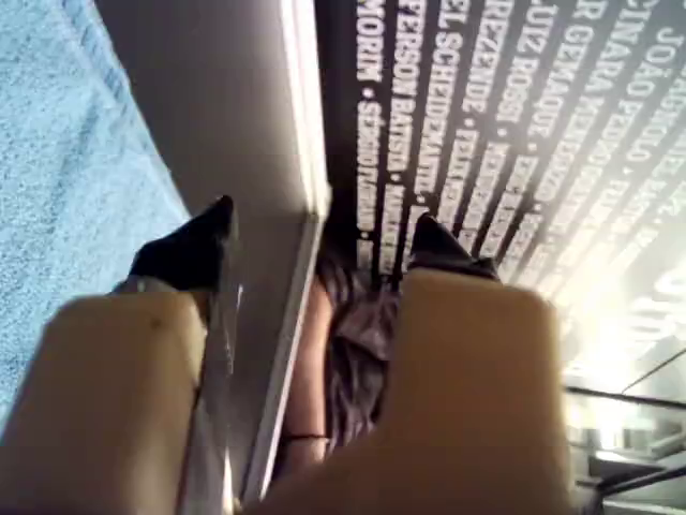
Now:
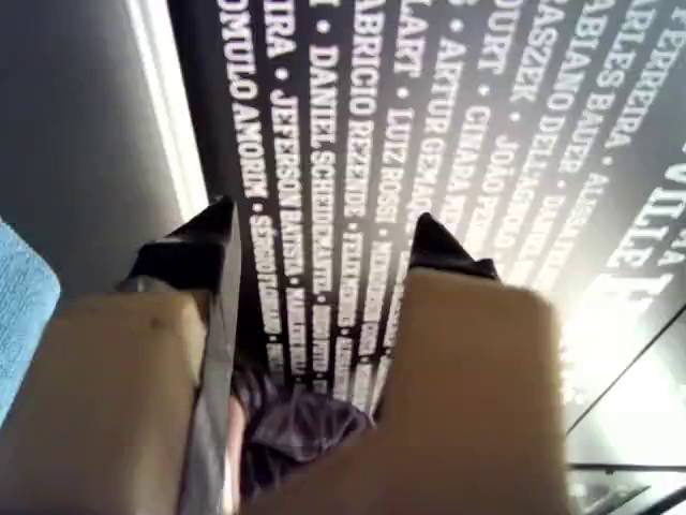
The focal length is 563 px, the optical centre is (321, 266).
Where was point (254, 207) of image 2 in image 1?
[365, 92]
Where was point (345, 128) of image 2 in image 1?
[480, 6]
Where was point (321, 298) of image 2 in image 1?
[420, 199]
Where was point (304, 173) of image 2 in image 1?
[425, 57]
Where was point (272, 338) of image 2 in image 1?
[364, 235]
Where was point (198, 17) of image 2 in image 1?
out of view
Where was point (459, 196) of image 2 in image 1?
[597, 98]
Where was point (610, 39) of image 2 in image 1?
out of view
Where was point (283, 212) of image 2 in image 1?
[395, 101]
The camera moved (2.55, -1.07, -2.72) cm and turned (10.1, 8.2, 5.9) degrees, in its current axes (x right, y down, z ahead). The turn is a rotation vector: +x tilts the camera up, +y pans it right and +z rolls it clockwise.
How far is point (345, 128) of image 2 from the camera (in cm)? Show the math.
Match in image 1: (480, 6)
Lens distortion: small
Corrected for the turn = (480, 6) rotated by (-10.1, -8.2, -5.9) degrees = (369, 114)
Shift in x = 369 - 345 = 24 px
Pixels from centre = 369 - 321 = 48 px
Depth = (focal length × move right - pixels from centre × move ahead) / shift = (563 × 2.55 - 48 × (-2.72)) / 24 = (1435.65 - (-130.56)) / 24 = 1566.21 / 24 = 65.3 cm
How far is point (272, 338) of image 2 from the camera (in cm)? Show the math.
Match in image 1: (364, 235)
Lens distortion: small
Corrected for the turn = (364, 235) rotated by (-10.1, -8.2, -5.9) degrees = (285, 334)
Shift in x = 285 - 272 = 13 px
Pixels from centre = 285 - 321 = -36 px
Depth = (focal length × move right - pixels from centre × move ahead) / shift = (563 × 2.55 - (-36) × (-2.72)) / 13 = (1435.65 - 97.92) / 13 = 1337.73 / 13 = 102.9 cm
